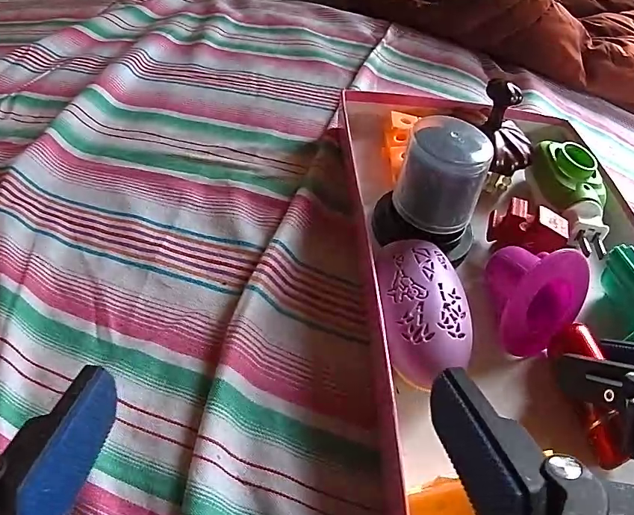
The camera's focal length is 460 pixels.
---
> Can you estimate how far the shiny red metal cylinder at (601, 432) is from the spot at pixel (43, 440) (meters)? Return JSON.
{"answer_m": 0.21}
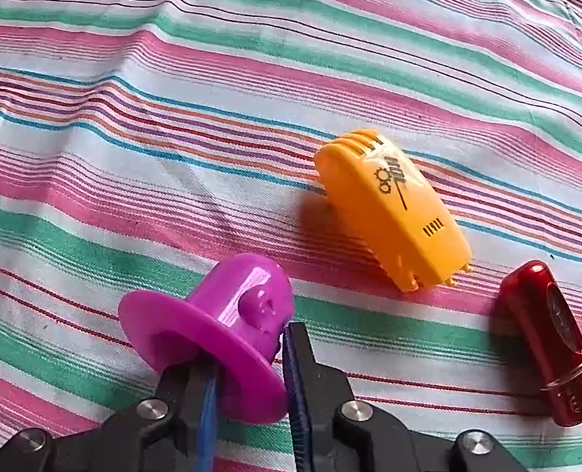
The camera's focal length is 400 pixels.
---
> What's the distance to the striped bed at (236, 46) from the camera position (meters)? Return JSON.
{"answer_m": 0.19}
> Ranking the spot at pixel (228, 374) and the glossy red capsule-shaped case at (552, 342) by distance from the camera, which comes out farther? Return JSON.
{"answer": "glossy red capsule-shaped case at (552, 342)"}
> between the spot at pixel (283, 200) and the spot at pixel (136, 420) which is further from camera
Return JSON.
{"answer": "spot at pixel (283, 200)"}
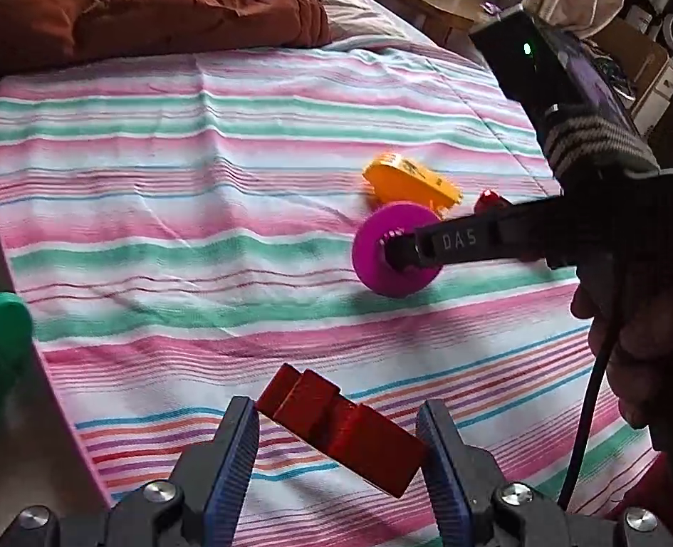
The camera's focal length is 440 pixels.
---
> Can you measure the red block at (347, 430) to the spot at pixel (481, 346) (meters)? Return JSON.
{"answer_m": 0.17}
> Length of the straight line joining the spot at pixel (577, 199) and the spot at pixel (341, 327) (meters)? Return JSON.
{"answer_m": 0.14}
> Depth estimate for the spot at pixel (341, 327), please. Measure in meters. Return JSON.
{"answer_m": 0.23}
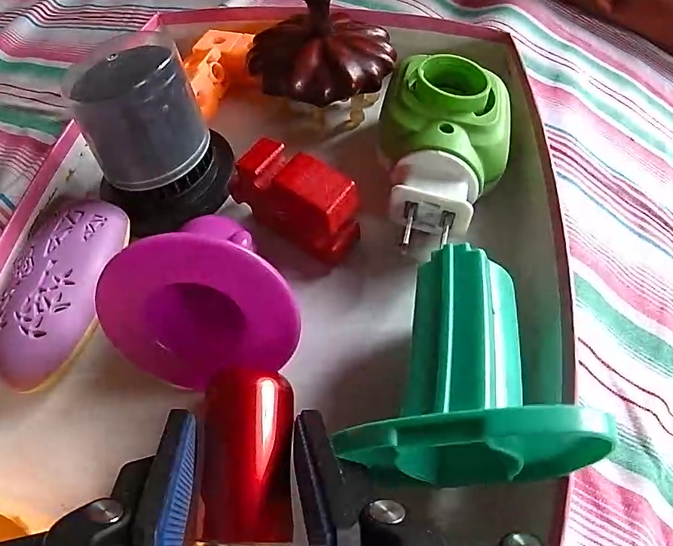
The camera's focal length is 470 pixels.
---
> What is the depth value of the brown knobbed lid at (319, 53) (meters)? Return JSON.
{"answer_m": 0.17}
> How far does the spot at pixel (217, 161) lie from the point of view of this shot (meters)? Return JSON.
{"answer_m": 0.17}
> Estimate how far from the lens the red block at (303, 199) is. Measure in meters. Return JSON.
{"answer_m": 0.14}
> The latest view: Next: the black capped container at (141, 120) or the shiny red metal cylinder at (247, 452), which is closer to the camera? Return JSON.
{"answer": "shiny red metal cylinder"}
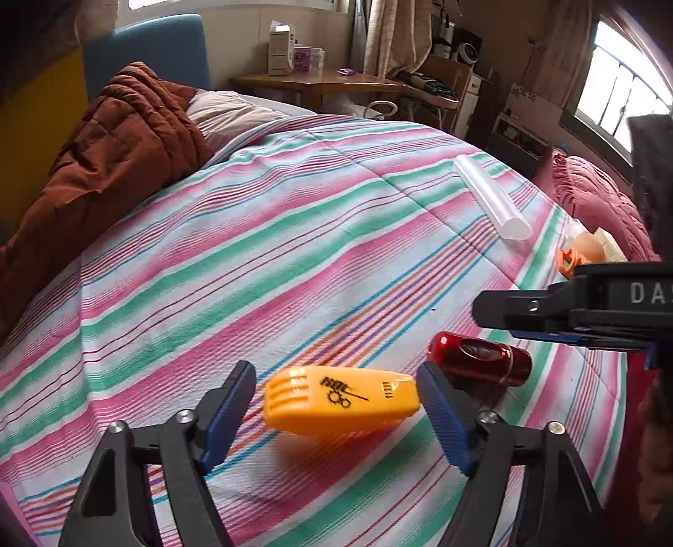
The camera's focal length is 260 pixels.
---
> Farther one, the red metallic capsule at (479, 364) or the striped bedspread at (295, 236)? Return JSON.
{"answer": "striped bedspread"}
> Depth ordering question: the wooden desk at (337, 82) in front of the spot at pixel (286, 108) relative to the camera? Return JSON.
{"answer": false}
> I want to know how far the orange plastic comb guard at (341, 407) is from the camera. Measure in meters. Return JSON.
{"answer_m": 0.10}
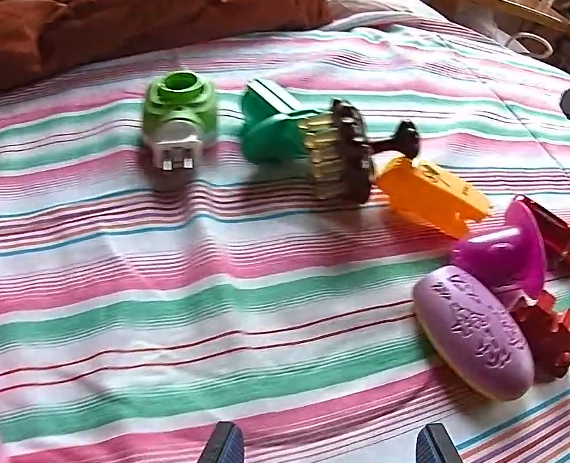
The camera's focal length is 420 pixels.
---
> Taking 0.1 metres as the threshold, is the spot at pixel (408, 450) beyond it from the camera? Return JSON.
{"answer": true}
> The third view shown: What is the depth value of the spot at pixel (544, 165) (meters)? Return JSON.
{"answer_m": 0.46}
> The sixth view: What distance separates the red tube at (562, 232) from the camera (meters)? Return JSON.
{"answer_m": 0.24}
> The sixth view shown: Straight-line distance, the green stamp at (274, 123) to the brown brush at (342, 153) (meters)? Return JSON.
{"answer_m": 0.05}
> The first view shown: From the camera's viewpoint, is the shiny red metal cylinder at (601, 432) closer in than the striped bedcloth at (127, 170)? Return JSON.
{"answer": true}
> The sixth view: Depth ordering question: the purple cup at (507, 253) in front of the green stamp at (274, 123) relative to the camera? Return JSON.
{"answer": true}
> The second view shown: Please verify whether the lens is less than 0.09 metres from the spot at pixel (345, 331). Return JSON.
{"answer": false}
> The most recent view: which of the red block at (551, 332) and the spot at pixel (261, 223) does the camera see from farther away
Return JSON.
{"answer": "spot at pixel (261, 223)"}
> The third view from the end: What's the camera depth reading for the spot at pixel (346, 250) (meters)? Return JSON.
{"answer_m": 0.16}
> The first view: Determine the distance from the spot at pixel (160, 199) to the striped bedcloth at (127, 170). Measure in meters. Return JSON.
{"answer_m": 0.04}
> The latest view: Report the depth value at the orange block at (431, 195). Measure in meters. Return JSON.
{"answer_m": 0.24}
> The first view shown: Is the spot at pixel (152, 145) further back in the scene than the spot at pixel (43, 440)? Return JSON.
{"answer": true}
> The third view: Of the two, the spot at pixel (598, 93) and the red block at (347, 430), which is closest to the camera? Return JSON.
{"answer": "red block at (347, 430)"}
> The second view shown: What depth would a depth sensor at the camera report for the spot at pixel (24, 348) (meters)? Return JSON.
{"answer_m": 0.12}
